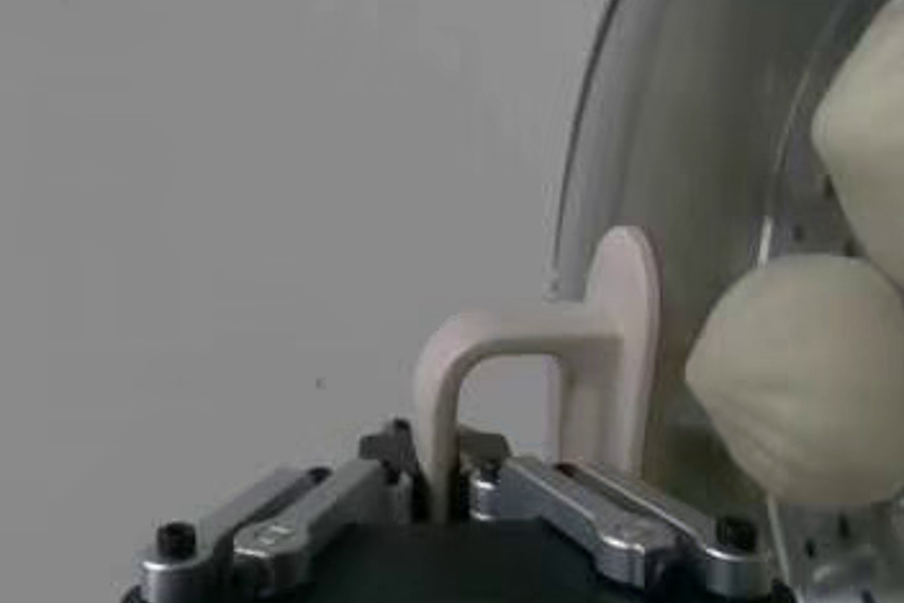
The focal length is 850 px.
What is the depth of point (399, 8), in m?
0.465
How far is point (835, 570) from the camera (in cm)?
26.4
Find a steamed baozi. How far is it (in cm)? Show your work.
Location: (807, 381)
Endpoints: (751, 274), (890, 498)
Apparent size = √((890 - 751)² + (498 - 274)²) = 264 px
True size ≈ 7.2 cm
Distance from the camera = focal length × true size / apparent size = 850 × 7.2 / 264 = 23.2 cm
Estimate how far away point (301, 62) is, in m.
0.467
